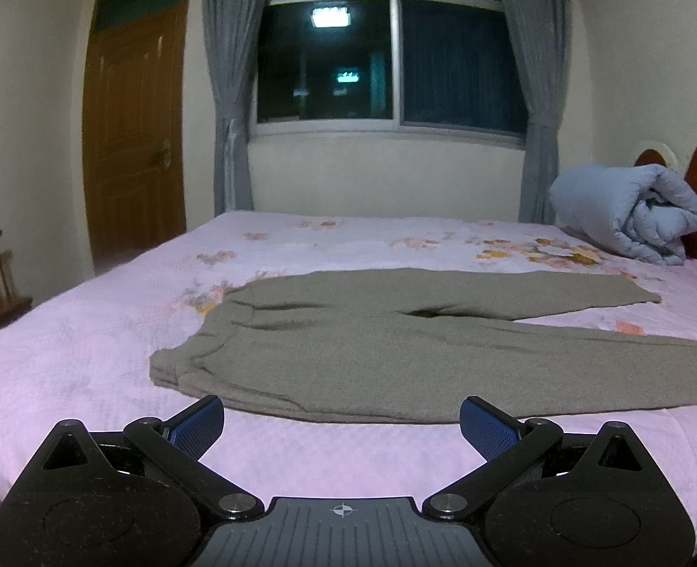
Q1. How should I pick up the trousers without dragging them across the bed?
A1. Grip them firmly at the waistband and lift them straight up until the legs are clear of the bed.

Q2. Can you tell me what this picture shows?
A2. It shows a bedroom at night seen past a black two-fingered gripper, with gray-brown trousers laid out on a pink floral bed, a rolled-up blue quilt, a curtained window and a door in the background.

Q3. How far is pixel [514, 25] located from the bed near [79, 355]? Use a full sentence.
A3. A straight line from pixel [514, 25] to the bed near [79, 355] would be 91.5 in long.

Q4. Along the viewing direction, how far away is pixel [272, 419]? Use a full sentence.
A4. Along the camera's viewing axis, pixel [272, 419] is 10.8 in out.

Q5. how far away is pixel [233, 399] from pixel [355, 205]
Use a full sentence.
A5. The estimated distance from pixel [233, 399] to pixel [355, 205] is 67.4 in.

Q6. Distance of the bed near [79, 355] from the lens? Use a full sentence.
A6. In camera coordinates, the bed near [79, 355] has a depth of 14.0 in.

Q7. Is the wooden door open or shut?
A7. The wooden door is shut.

